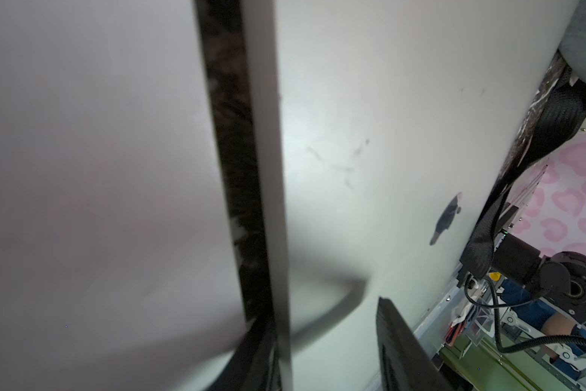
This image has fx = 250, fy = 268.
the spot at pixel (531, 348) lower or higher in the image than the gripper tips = Lower
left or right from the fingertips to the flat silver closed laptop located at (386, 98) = Right
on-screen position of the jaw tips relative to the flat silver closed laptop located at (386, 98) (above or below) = Below
